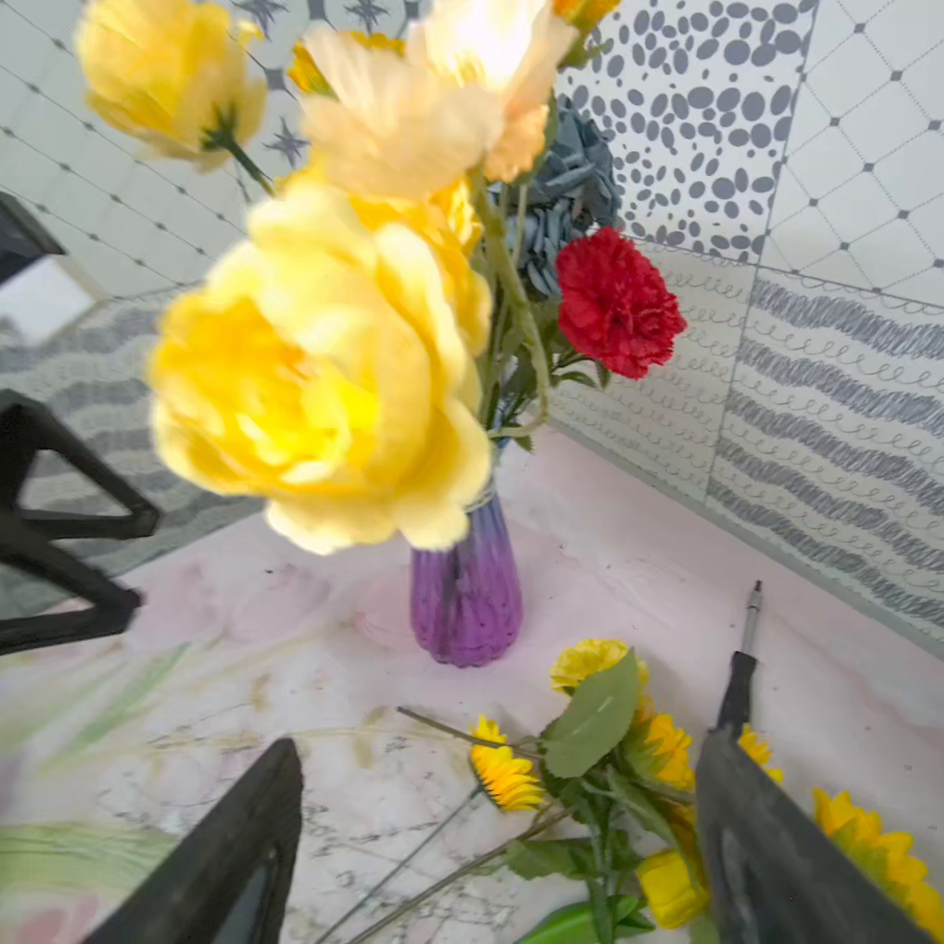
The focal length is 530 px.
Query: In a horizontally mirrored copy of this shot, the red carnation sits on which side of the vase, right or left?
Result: left
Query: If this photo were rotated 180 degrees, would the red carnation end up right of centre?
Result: no
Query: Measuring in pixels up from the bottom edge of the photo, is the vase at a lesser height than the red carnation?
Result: yes
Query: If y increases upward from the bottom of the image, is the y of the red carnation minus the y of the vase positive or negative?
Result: positive
